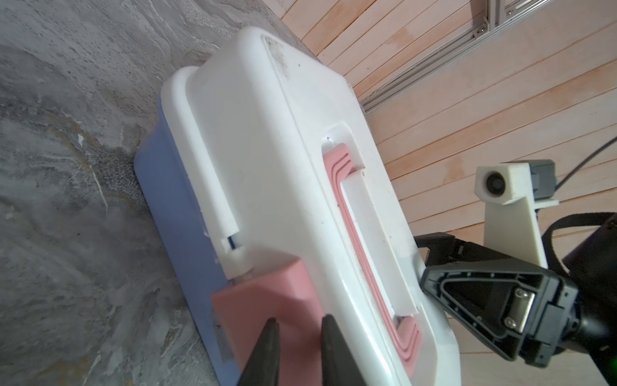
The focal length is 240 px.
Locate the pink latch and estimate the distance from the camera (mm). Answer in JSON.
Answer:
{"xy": [262, 302], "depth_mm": 97}

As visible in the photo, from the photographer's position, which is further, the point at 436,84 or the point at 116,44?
the point at 436,84

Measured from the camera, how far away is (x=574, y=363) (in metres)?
0.52

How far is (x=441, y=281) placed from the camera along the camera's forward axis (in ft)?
0.58

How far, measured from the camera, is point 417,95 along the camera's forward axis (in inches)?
30.07

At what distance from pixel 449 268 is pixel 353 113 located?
12.9 centimetres

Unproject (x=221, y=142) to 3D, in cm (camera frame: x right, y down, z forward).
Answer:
(-4.3, -2.3, 11.5)

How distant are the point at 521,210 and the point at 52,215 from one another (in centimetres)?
32.7

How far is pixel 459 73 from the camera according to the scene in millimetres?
702

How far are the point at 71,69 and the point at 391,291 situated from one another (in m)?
0.26

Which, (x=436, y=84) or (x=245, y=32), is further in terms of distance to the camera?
(x=436, y=84)

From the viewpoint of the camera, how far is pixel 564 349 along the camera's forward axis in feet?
0.71

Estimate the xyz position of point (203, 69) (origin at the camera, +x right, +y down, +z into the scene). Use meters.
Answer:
(-0.052, -0.057, 0.116)

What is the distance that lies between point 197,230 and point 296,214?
0.232 ft

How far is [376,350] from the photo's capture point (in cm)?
10.3

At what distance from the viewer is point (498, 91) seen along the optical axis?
64.7cm

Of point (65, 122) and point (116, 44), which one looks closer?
point (65, 122)

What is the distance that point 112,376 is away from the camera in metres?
0.12
